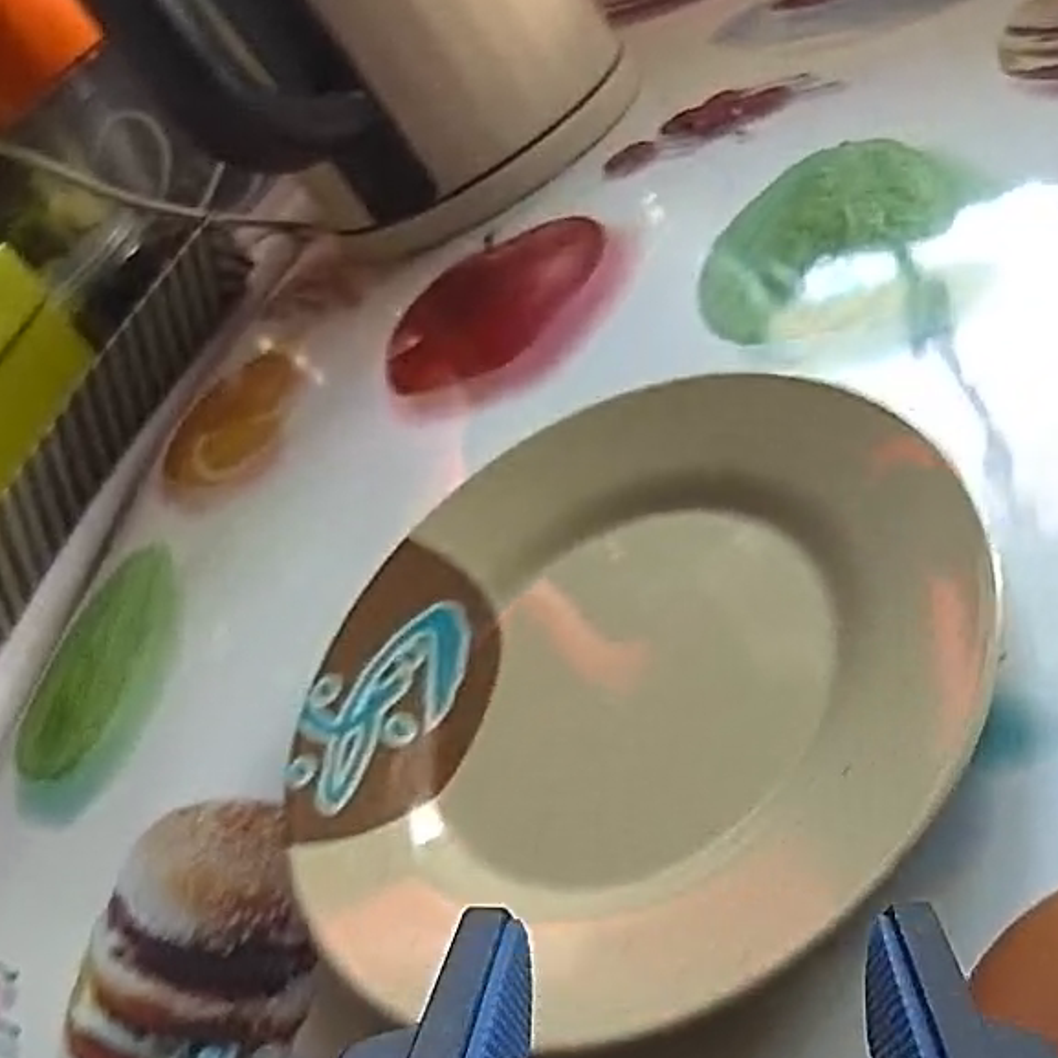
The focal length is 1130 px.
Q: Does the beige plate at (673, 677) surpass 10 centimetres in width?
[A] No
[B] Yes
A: [B] Yes
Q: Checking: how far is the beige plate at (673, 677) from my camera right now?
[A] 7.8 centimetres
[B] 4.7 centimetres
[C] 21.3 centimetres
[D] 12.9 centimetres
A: [C] 21.3 centimetres
